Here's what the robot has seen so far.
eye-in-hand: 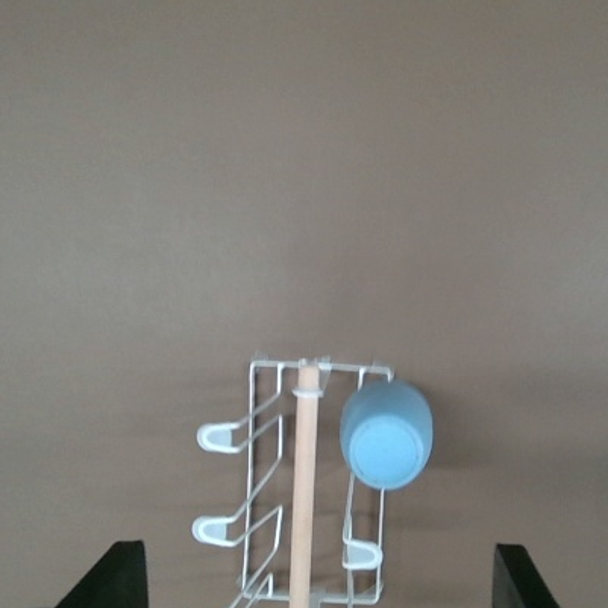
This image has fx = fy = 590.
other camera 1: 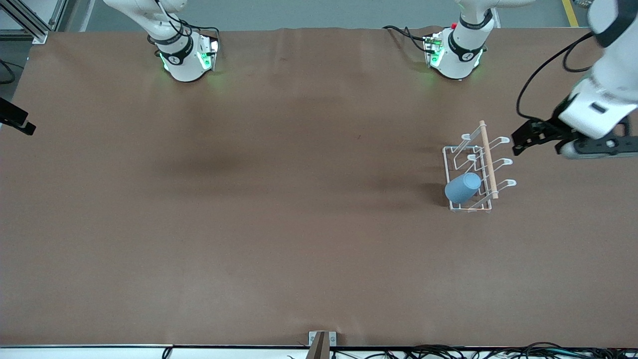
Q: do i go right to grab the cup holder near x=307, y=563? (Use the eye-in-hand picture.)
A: No
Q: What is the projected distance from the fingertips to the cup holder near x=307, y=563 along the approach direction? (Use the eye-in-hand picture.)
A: 0.227 m ahead.
